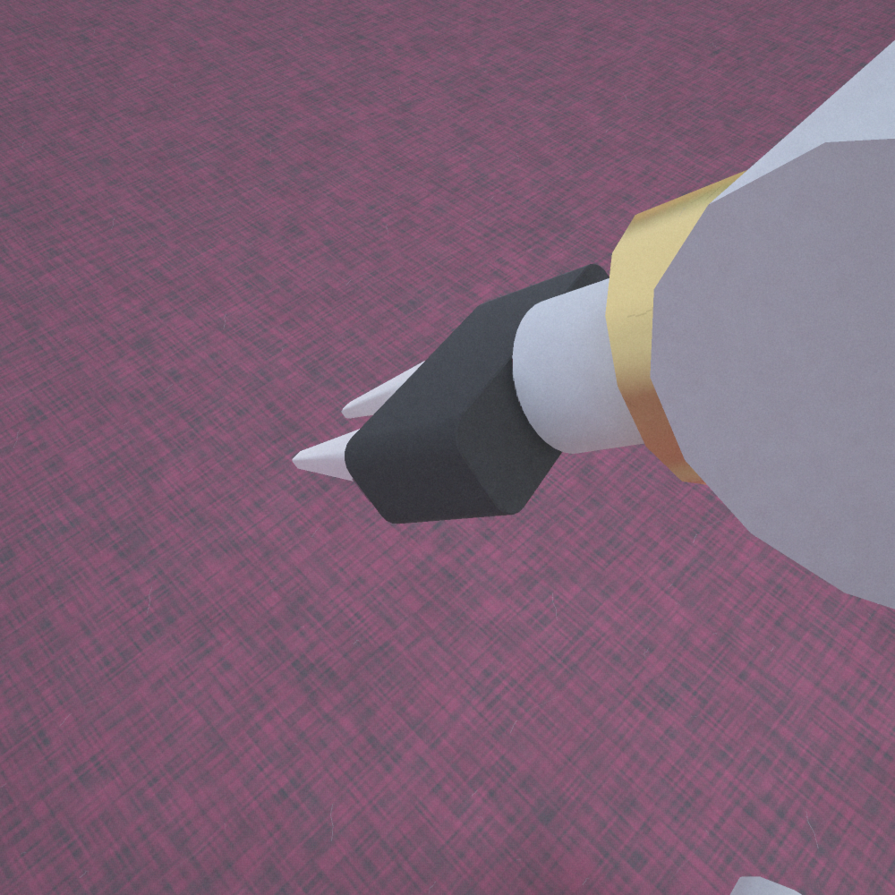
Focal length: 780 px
Pixel (739, 885) and pixel (274, 845): how much farther off is the second one (cm)? Digits only.
=> 11.9
Pixel (598, 293) and pixel (735, 56): how much farther off is the second one (cm)? Digits only.
=> 112.1
Pixel (212, 711) and pixel (404, 142): how much farther off is the second one (cm)? Digits only.
=> 52.0
What's the length of the vector from pixel (274, 845) to pixel (212, 711) (cm)? Digits only.
=> 11.6
In this picture, how far from the camera is pixel (405, 494) (cm)? Digits only.
=> 23.9
How far would I have to move to get from pixel (404, 142) to pixel (598, 293) in a straight line (cm)? Digits only.
=> 102.9
